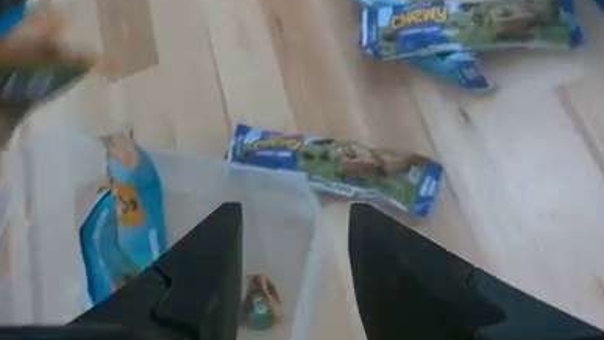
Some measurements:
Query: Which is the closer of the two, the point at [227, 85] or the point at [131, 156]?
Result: The point at [131, 156]
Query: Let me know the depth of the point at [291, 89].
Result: 0.353 metres
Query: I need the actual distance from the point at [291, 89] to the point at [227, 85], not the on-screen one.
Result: 0.049 metres
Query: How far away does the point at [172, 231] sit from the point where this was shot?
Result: 0.346 metres
